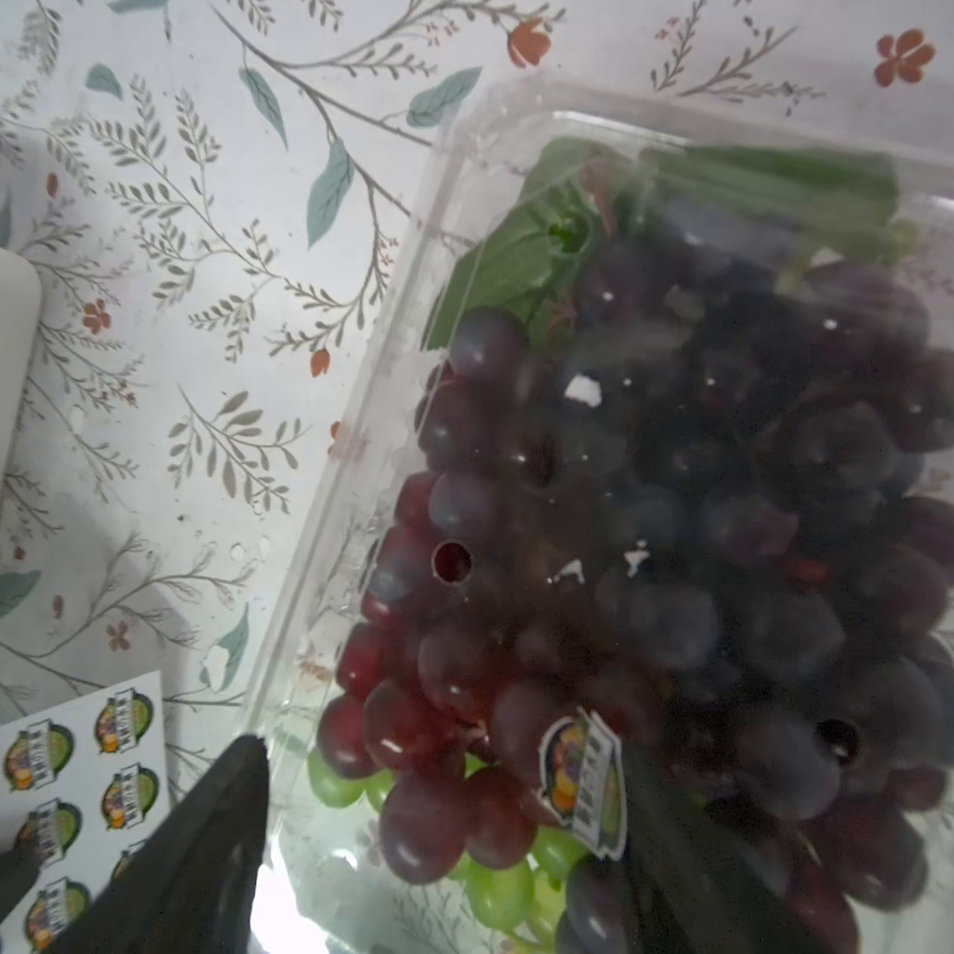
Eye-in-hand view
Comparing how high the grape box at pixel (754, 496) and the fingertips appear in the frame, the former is higher.
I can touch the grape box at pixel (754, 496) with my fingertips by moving 5.9 centimeters to the right, 3.9 centimeters up and 2.5 centimeters forward.
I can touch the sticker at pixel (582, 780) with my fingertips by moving 2.9 centimeters to the right, 1.2 centimeters down and 0.7 centimeters forward.
